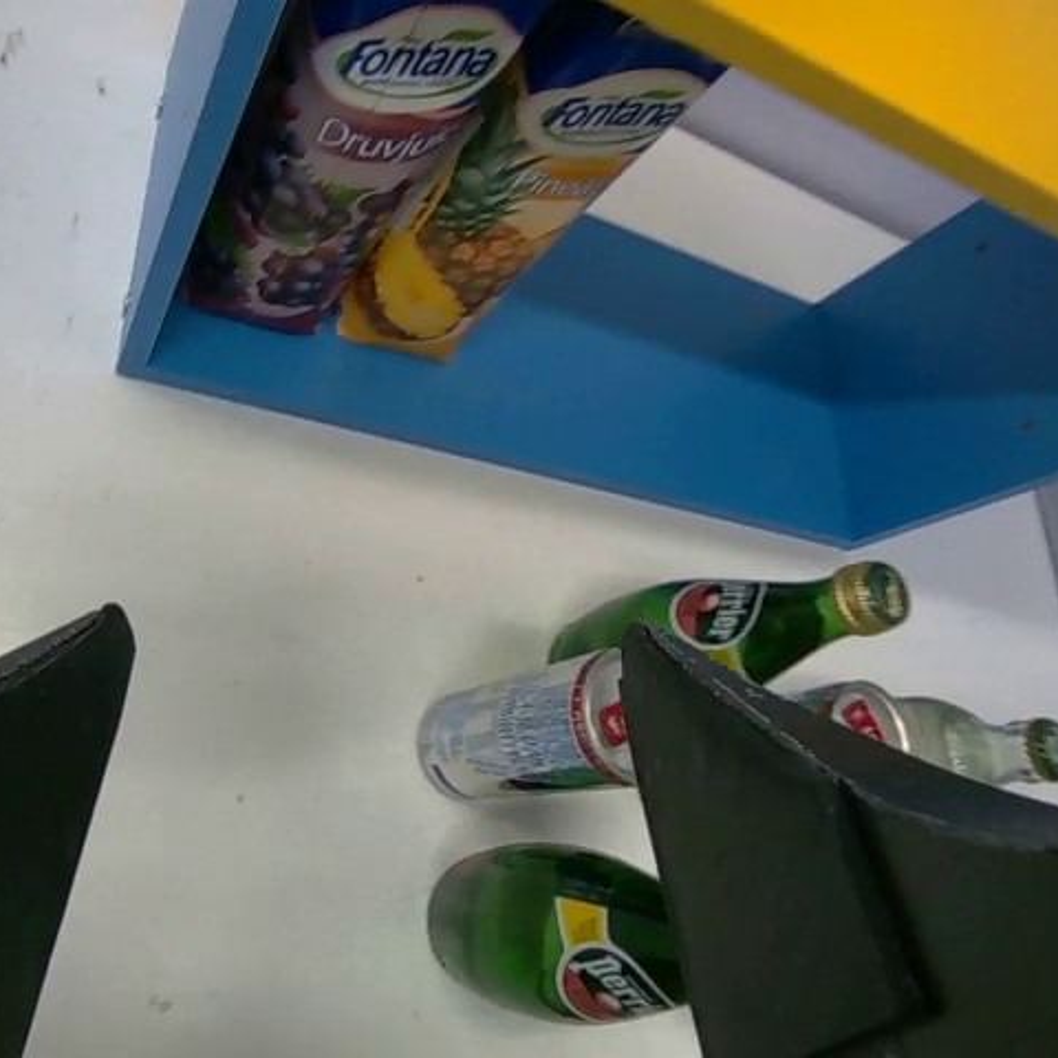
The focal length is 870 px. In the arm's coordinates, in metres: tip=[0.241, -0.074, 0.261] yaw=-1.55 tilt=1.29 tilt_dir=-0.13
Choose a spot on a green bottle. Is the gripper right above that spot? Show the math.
Green bottle: at (532, 937)
Going straight down, the gripper lands at: (122, 772)
Gap right in the picture ~ 0.142 m
Gap up in the picture ~ -0.061 m
Picture right, in the arm's axes = (cos(yaw), sin(yaw)) = (cos(-1.55), sin(-1.55)) = (0.021, -1.000)
Picture up, in the arm's axes = (-sin(yaw), cos(yaw)) = (1.000, 0.021)
Move = gap right * picture right + gap up * picture up = 0.142 * (0.021, -1.000) + (-0.061) * (1.000, 0.021) = (-0.058, -0.143) m
New position = tip + move = (0.241, -0.074) + (-0.058, -0.143) = (0.183, -0.217) m
Length of the move = sqrt((-0.058)**2 + (-0.143)**2) = 0.154 m
Lined up (within 0.02 m)? 0.154 >= 0.02, so no
